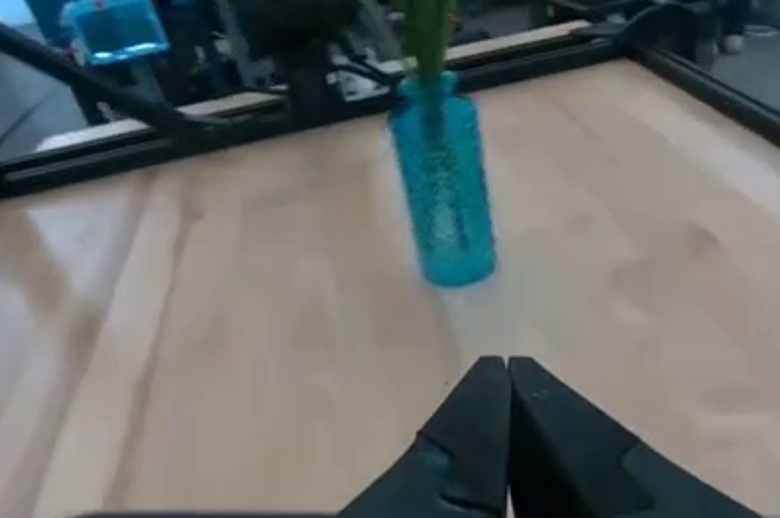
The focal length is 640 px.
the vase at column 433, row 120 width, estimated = 4.9 centimetres.
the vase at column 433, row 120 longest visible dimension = 13.1 centimetres.
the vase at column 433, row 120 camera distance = 37.1 centimetres.
